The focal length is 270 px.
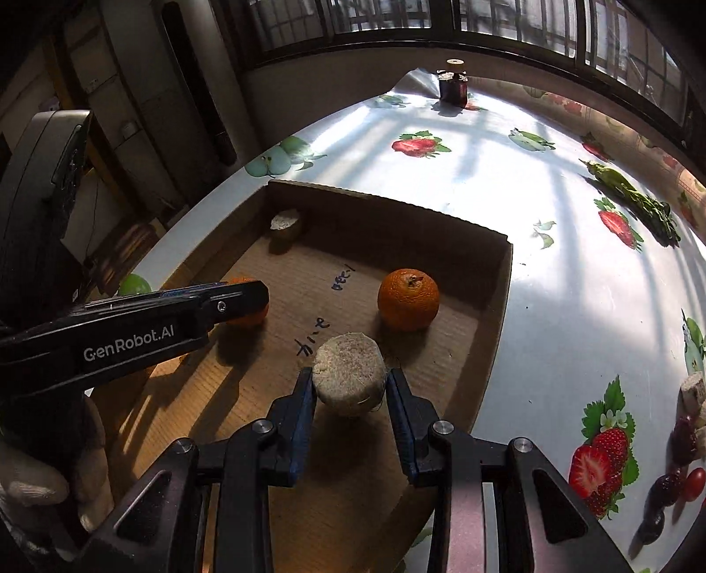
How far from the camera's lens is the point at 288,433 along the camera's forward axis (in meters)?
0.076

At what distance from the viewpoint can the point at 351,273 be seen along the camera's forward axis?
0.186 m

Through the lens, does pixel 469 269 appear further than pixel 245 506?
Yes

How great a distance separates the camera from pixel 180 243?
229 mm

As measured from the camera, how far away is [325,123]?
32.5 cm

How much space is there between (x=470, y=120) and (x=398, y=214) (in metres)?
0.328

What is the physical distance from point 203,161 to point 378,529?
206.6cm

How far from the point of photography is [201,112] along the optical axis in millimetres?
1181

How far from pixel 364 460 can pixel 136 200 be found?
2015 mm

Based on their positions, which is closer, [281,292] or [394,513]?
[394,513]

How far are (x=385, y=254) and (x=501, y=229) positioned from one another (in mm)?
103

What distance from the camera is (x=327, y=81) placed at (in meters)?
1.082

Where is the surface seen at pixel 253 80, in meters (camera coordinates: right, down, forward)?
(-0.621, -1.458, 1.231)

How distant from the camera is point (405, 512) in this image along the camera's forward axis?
101mm

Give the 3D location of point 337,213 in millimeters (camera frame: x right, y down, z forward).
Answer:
(-8, -69, 199)

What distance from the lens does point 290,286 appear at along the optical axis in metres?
0.189

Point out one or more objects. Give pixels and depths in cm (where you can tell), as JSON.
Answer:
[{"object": "shallow cardboard box", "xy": [499, 309], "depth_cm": 12.2}, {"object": "small dark jar", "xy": [452, 86], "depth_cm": 35.8}, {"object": "cherry tomato", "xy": [693, 482]}]

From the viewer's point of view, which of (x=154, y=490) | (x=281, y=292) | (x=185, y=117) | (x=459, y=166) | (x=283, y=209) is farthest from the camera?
(x=185, y=117)
